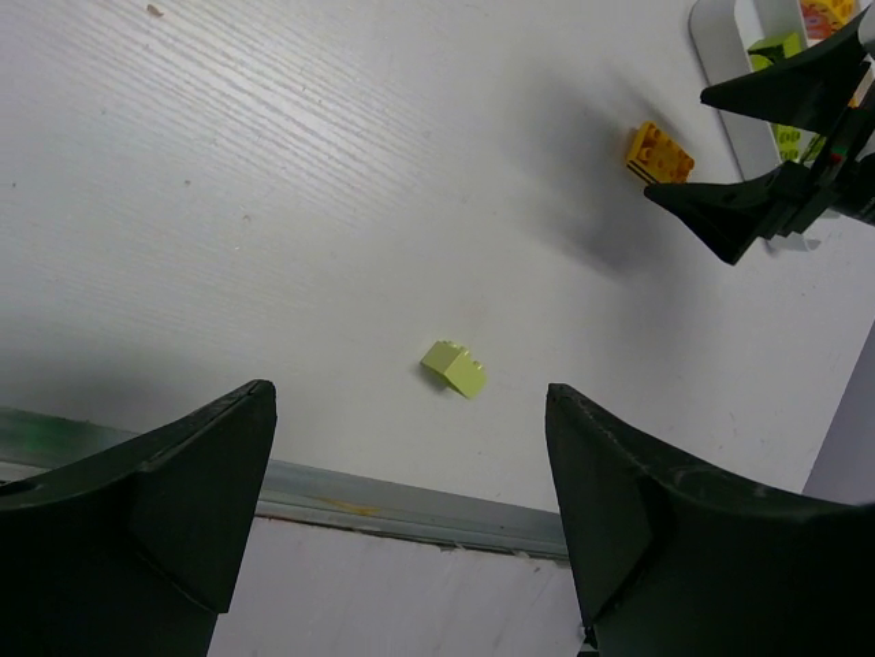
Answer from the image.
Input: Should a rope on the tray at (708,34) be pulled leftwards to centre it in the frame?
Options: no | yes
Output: yes
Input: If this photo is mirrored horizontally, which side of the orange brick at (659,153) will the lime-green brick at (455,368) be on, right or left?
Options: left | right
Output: right
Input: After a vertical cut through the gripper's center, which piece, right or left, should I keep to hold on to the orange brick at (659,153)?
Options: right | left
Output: right
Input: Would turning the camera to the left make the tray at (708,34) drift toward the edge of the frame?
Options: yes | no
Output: yes
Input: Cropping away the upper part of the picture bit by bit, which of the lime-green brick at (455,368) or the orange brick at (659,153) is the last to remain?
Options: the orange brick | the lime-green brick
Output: the lime-green brick
